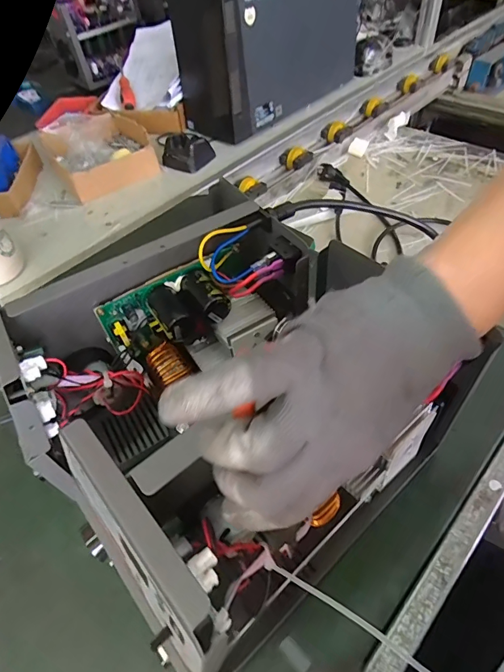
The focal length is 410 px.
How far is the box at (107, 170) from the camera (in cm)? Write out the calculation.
Edge pixels: (54, 170), (148, 134)
Physical size ≈ 20.9 cm
Size in pixels = √((148 - 54)² + (170 - 134)²) = 101 px
Depth = focal length · physical size / size in pixels = 410 · 20.9 / 101 = 84.8 cm
